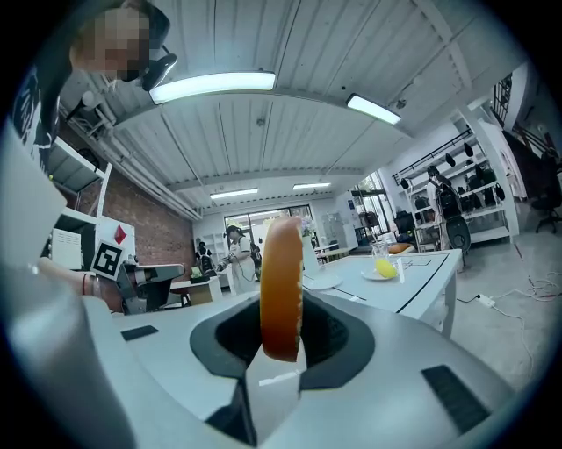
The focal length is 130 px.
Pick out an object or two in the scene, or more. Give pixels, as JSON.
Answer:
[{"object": "bread", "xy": [282, 285]}]

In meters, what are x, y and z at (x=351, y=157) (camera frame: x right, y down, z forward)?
(1.884, -1.891, 3.182)

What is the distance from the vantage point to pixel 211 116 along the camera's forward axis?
1.43 meters

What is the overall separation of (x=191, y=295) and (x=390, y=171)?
322.19 inches

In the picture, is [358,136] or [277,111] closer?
[277,111]

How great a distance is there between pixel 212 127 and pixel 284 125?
1.19m

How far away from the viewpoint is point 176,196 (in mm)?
2551

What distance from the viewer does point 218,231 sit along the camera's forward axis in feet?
14.39

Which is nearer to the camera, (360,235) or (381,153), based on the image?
(381,153)

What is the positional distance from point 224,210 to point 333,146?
403.7 cm

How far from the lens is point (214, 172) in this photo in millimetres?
2711

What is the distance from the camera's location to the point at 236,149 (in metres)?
2.25

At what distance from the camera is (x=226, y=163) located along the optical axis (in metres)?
2.56

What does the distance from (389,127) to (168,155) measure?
442.3 centimetres

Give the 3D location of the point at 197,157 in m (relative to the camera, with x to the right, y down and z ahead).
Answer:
(-1.661, -1.317, 2.114)

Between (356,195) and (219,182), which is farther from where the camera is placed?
(356,195)

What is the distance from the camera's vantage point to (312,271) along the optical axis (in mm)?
779

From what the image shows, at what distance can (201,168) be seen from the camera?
2461 millimetres
